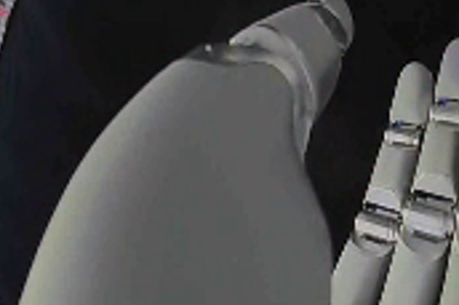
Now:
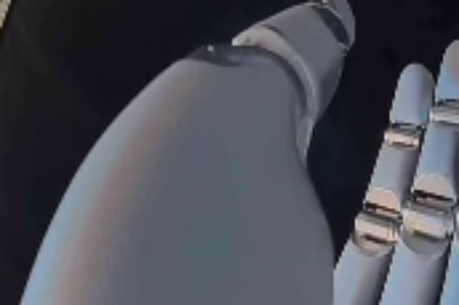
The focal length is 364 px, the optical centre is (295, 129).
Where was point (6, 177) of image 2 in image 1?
[18, 154]
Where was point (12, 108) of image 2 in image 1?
[23, 85]
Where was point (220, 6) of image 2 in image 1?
out of view
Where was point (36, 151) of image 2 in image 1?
[47, 127]
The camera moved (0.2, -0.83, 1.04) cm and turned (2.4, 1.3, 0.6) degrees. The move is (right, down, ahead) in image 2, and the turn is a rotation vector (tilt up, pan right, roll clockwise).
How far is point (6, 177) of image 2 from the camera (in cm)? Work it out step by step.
Match in image 1: (18, 154)
Lens distortion: too large to triangulate
Depth ≈ 85.7 cm
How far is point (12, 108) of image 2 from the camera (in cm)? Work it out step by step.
Match in image 1: (23, 85)
Lens distortion: too large to triangulate
Depth ≈ 92.2 cm
